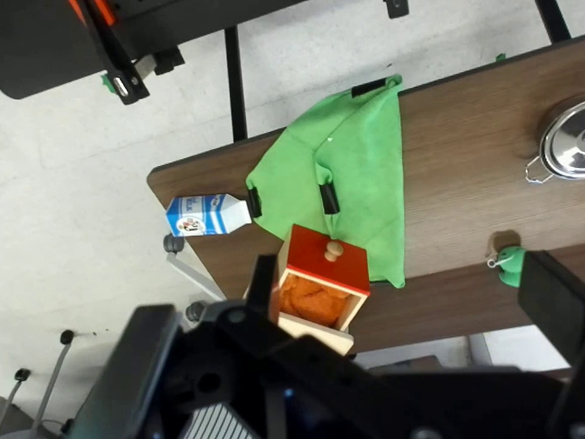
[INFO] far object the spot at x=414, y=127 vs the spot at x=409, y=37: the spot at x=409, y=37
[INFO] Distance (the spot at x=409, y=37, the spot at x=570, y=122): 74 centimeters
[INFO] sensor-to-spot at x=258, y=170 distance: 59 centimeters
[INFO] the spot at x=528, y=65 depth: 46 centimeters
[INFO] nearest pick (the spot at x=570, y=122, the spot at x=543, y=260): the spot at x=543, y=260
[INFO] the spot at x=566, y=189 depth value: 55 centimeters
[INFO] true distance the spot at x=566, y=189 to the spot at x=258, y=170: 40 centimeters
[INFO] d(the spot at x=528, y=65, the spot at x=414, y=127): 14 centimeters
